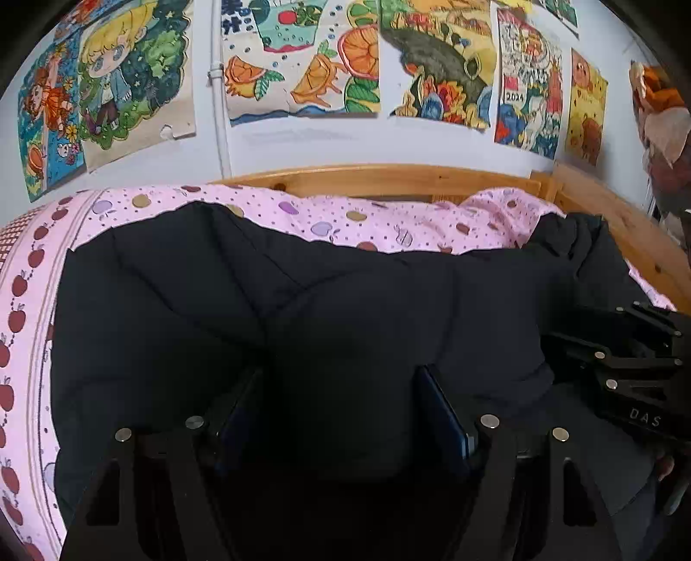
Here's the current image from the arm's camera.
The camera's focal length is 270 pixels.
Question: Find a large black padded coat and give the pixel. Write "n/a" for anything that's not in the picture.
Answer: (x=259, y=302)

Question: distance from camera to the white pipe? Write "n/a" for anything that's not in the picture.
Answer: 316 mm

